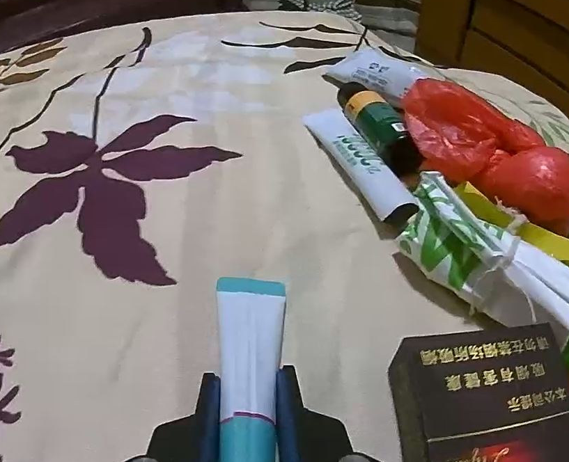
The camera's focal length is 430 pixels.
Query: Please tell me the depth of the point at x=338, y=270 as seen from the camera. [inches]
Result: It's roughly 6.2 inches from the lens.
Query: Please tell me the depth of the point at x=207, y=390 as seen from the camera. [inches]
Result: It's roughly 4.2 inches from the lens.
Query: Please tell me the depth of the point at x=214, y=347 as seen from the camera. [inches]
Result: It's roughly 5.3 inches from the lens.
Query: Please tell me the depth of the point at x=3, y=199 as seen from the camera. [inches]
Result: It's roughly 7.1 inches from the lens.
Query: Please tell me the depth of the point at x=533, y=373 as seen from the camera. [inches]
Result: It's roughly 4.2 inches from the lens.
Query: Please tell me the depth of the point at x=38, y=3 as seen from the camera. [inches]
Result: It's roughly 57.8 inches from the lens.
